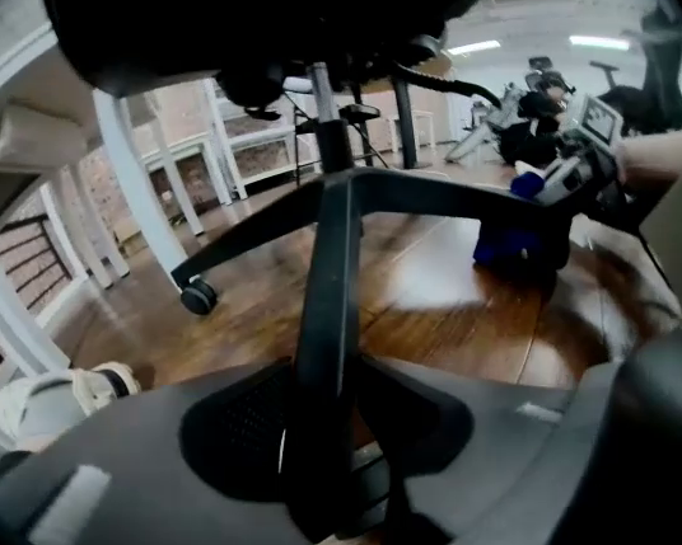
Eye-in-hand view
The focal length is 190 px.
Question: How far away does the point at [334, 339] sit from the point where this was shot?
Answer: 10 centimetres

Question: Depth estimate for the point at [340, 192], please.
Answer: 20 centimetres

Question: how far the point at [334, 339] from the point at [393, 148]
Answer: 411 centimetres

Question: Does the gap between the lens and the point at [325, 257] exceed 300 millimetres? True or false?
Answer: False

